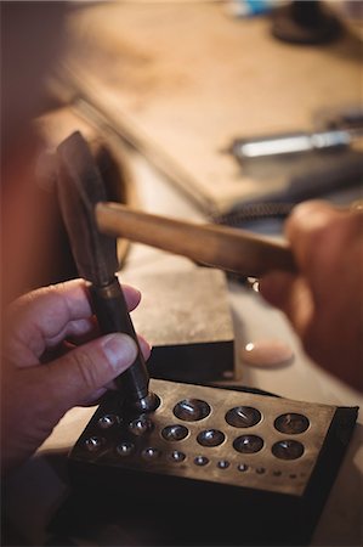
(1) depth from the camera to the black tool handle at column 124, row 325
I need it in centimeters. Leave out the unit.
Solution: 69.0
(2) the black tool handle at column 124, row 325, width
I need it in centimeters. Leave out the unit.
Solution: 1.6
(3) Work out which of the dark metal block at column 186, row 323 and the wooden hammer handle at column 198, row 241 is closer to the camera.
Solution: wooden hammer handle
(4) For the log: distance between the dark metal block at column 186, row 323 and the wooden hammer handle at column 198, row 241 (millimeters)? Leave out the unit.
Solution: 204
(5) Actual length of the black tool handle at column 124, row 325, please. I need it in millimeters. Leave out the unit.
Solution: 63
